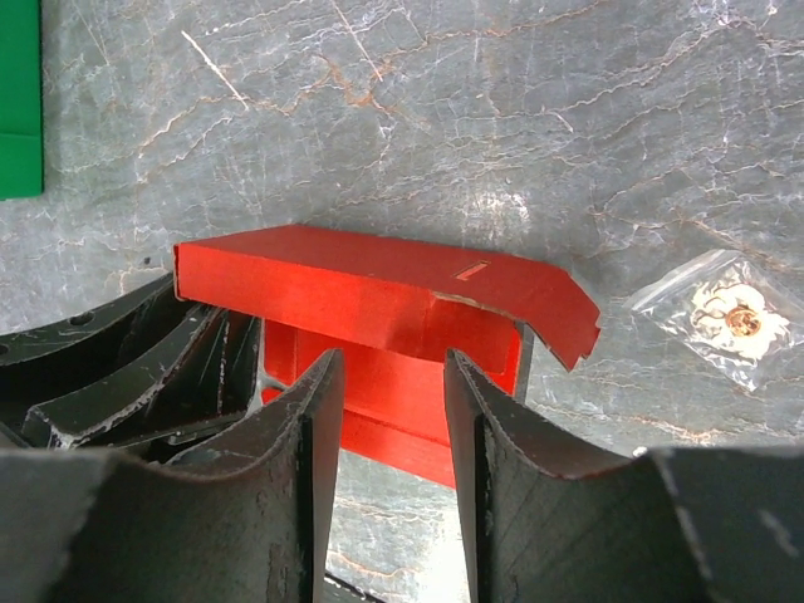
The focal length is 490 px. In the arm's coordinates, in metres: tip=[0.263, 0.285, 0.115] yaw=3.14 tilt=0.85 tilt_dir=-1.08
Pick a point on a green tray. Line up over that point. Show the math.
Green tray: pixel (20, 55)
Spot straight below the gripper: (418, 348)
Error right in the picture ≈ -0.338 m
Error up in the picture ≈ 0.161 m
Picture right, in the arm's axes = (cos(yaw), sin(yaw)) = (cos(3.14), sin(3.14)) = (-1.000, 0.002)
Picture up, in the arm's axes = (-sin(yaw), cos(yaw)) = (-0.002, -1.000)
Move = error right · picture right + error up · picture up = -0.338 · (-1.000, 0.002) + 0.161 · (-0.002, -1.000) = (0.338, -0.162) m
New position = tip + move = (0.263, 0.285) + (0.338, -0.162) = (0.601, 0.123) m
Length of the move = √(0.338² + (-0.162)²) = 0.375 m
Already lined up (within 0.02 m)? 0.375 ≥ 0.02, so no
